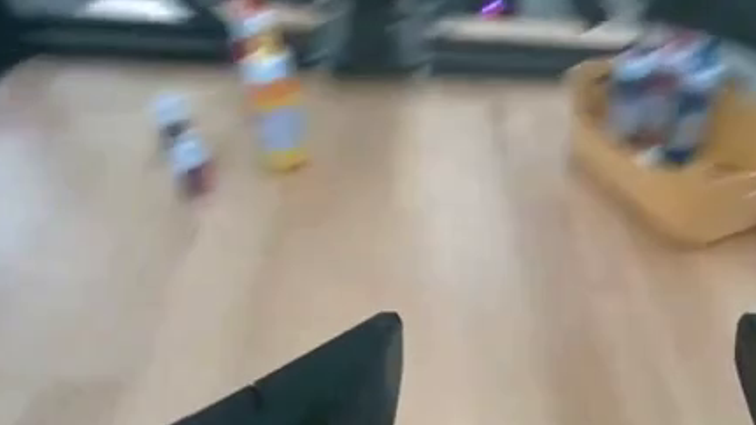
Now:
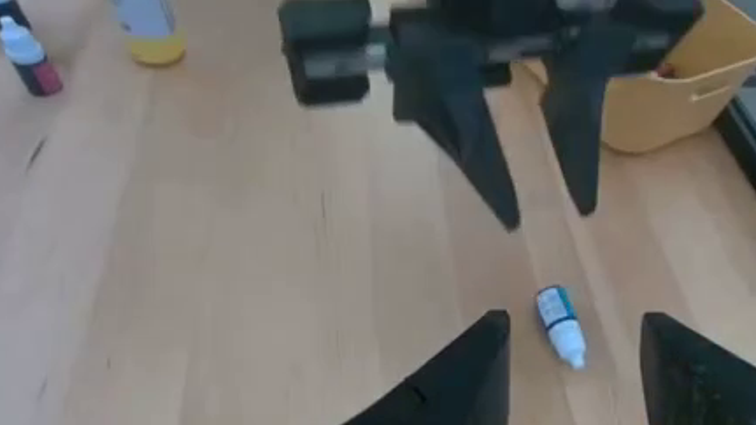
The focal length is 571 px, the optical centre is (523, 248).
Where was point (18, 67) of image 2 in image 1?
[186, 171]
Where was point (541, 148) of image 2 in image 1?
[609, 240]
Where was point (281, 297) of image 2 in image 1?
hidden
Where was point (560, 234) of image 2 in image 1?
[630, 314]
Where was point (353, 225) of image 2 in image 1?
[446, 303]
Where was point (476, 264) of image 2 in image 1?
[555, 338]
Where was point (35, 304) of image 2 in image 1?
[187, 359]
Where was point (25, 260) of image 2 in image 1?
[180, 324]
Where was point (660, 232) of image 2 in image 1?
[723, 315]
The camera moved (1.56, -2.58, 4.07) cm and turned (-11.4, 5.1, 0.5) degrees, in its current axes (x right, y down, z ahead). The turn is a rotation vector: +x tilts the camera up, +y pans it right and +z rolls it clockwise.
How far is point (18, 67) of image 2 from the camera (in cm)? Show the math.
Match in image 1: (186, 171)
Lens distortion: small
Corrected for the turn = (186, 171) rotated by (11.4, -5.1, -0.5) degrees = (93, 45)
Disparity in x = 93 − 18 = 75 px
Pixels from centre = 93 − 523 = -430 px
Depth = (focal length × move right − pixels from centre × move ahead) ÷ disparity = (571 × 1.56 − (-430) × 4.07) ÷ 75 = (890.76 − (-1750.1)) ÷ 75 = 2640.86 ÷ 75 = 35.2 cm
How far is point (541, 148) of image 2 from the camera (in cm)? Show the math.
Match in image 1: (609, 240)
Lens distortion: small
Corrected for the turn = (609, 240) rotated by (11.4, -5.1, -0.5) degrees = (558, 125)
Disparity in y = 125 − 148 = -23 px
Pixels from centre = 125 − 248 = -123 px
Depth = (focal length × move down − pixels from centre × move ahead) ÷ disparity = (571 × (-2.58) − (-123) × 4.07) ÷ (-23) = (-1473.18 − (-500.61)) ÷ (-23) = -972.57 ÷ (-23) = 42.3 cm
